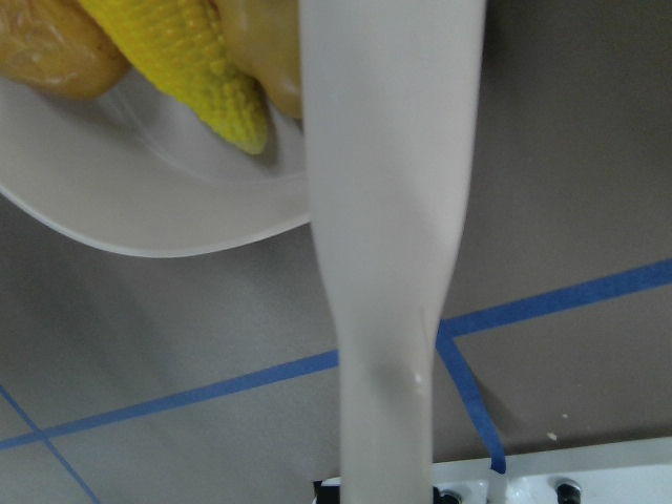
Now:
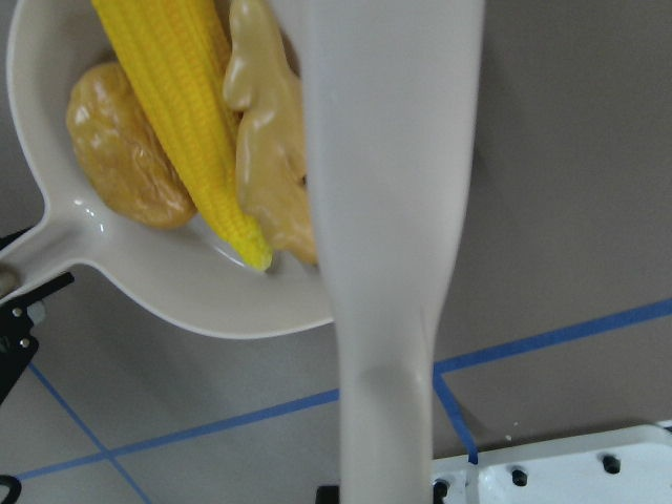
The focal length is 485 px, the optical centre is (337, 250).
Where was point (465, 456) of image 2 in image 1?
[486, 460]
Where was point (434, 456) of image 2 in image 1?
[436, 459]
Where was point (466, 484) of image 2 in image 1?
[488, 501]
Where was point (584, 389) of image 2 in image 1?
out of view
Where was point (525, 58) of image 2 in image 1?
out of view
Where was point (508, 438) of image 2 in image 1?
[553, 437]
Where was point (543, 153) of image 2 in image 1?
out of view
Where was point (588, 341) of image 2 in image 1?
out of view
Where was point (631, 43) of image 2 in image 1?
out of view
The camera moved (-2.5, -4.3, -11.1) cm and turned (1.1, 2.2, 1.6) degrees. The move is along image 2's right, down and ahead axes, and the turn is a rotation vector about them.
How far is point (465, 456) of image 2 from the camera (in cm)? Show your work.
Same point in image 1: (486, 460)
Lens distortion: small
With the camera's turn undone = (486, 460) rotated by (-1.1, -2.2, -1.6) degrees = (473, 465)
Disparity in y = 465 - 456 = 9 px, too small to triangulate
Depth ≈ 35.9 cm
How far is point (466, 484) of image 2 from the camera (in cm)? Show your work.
Same point in image 1: (488, 501)
Lens distortion: small
With the camera's turn undone = (488, 501) rotated by (-1.1, -2.2, -1.6) degrees = (476, 506)
Disparity in y = 506 - 484 = 22 px
Pixels from centre = 506 - 250 = 256 px
Depth = (focal length * move down - pixels from centre * move ahead) / disparity = (485 * (-4.3) - 256 * (-11.1)) / 22 = (-2085.5 - (-2841.6)) / 22 = 756.1 / 22 = 34.4 cm
